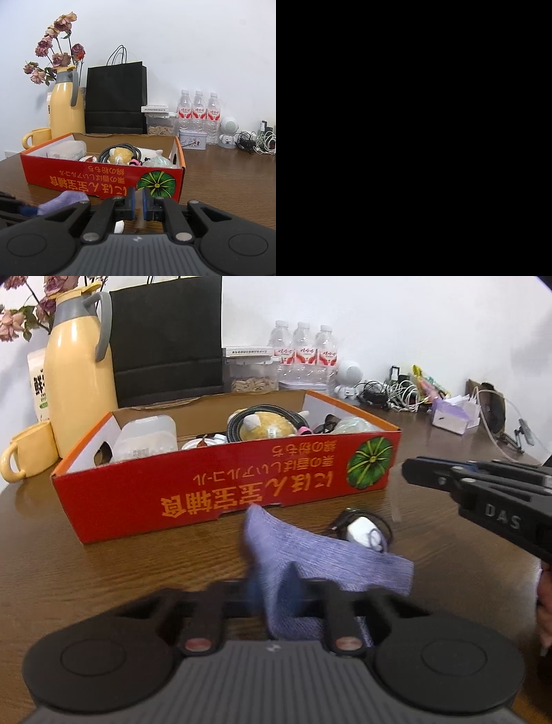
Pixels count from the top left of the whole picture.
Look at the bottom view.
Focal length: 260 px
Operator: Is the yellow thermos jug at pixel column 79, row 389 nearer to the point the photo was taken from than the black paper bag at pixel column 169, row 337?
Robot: yep
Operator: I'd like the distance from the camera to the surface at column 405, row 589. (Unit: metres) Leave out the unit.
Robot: 0.154
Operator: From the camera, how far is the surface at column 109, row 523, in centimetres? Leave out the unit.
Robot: 18.3
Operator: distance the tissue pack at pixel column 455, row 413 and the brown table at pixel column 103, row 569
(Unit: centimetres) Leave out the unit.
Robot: 77.4
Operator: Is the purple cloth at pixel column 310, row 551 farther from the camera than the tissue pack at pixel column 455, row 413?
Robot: nope
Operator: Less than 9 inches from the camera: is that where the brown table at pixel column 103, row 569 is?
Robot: yep
